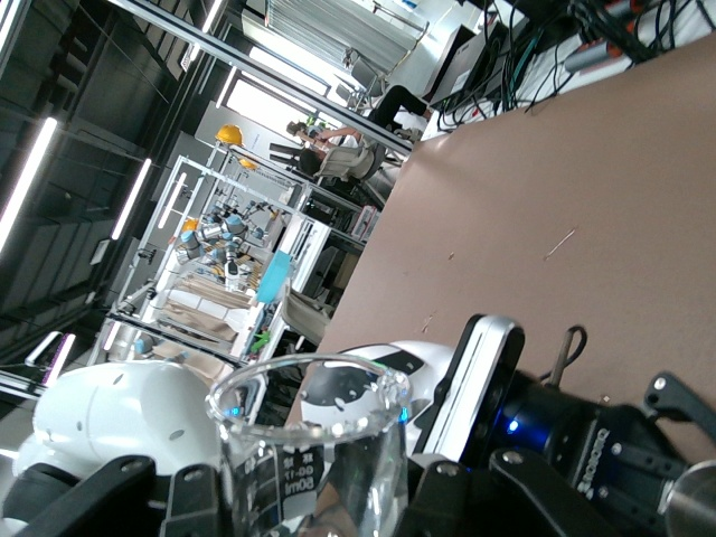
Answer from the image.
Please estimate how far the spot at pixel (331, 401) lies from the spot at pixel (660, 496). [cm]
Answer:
Approximately 19.1cm
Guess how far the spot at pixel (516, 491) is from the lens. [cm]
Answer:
Approximately 9.5cm
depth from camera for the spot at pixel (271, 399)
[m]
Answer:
Approximately 0.161m
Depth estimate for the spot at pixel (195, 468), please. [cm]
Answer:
Approximately 10.5cm
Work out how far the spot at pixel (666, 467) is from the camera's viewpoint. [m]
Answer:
Approximately 0.217m
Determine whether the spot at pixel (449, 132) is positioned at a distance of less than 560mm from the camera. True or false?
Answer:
False
